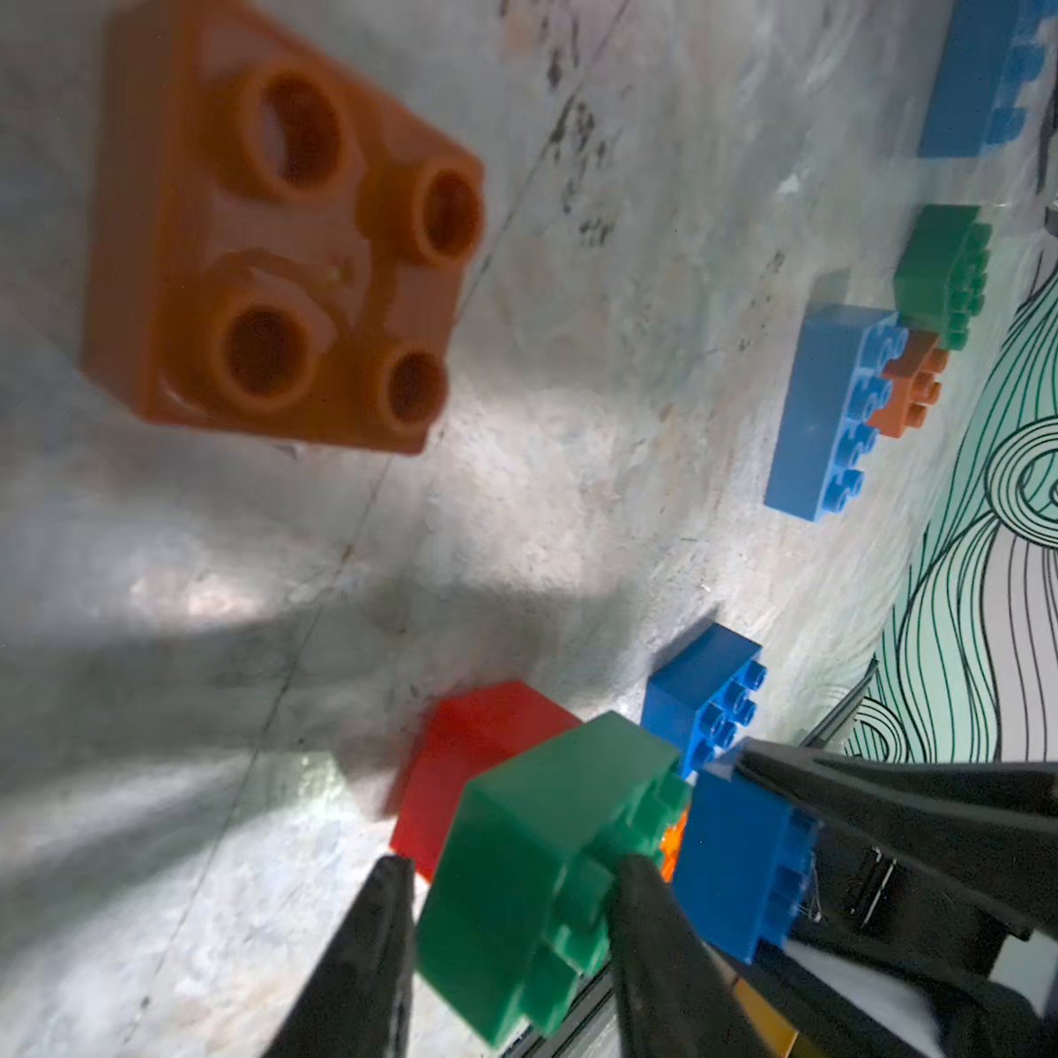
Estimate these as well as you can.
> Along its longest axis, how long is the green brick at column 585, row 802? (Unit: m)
About 0.059 metres.
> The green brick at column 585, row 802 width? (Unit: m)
About 0.026 metres.
